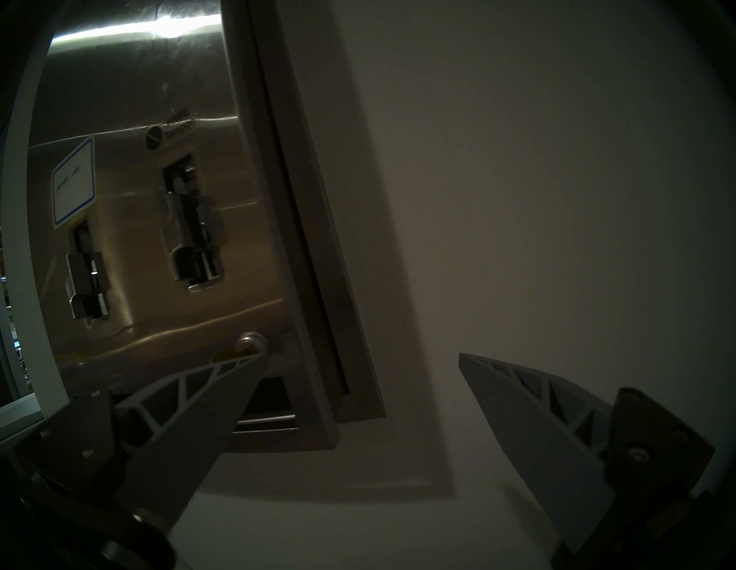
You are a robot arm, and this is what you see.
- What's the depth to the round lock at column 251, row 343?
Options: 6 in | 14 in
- 6 in
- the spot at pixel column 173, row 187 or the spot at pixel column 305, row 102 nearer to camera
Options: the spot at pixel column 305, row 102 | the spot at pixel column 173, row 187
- the spot at pixel column 173, row 187
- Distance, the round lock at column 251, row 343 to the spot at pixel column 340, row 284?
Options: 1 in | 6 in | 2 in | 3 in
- 3 in
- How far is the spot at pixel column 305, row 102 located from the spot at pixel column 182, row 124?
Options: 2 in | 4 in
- 4 in
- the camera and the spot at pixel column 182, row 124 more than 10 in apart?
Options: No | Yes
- No
